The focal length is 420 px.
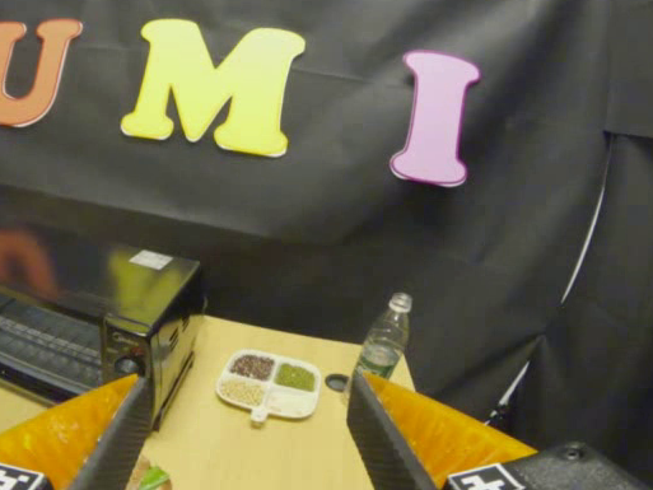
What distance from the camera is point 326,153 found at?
2.552ft

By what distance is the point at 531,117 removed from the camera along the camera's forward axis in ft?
2.514

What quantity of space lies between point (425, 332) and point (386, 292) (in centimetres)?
14.9

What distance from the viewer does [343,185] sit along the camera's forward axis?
794 millimetres

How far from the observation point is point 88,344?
527mm

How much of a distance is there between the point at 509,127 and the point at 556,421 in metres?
0.723

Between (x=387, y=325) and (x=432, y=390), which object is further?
(x=432, y=390)

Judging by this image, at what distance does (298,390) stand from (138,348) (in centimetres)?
28.2

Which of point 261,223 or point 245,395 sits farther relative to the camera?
point 261,223

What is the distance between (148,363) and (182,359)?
0.144m

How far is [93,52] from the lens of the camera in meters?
0.678

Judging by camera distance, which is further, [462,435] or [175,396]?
[175,396]

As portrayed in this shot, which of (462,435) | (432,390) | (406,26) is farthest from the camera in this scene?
(432,390)

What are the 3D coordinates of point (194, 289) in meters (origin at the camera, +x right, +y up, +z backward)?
(-0.179, -0.071, -0.538)

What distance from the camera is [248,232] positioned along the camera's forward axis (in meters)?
0.812

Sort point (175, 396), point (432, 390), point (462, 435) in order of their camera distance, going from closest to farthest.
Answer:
point (462, 435) < point (175, 396) < point (432, 390)

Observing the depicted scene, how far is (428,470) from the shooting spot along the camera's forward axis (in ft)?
0.291

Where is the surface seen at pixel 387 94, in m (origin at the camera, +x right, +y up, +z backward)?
(0.131, 0.329, -0.753)

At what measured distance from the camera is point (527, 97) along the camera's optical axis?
75.3 centimetres

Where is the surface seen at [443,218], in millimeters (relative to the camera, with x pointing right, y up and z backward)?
(243, 59, -818)

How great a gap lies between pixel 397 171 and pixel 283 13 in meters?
0.430

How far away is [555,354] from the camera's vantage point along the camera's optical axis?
0.825 m

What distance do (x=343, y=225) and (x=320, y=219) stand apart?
4.8 cm
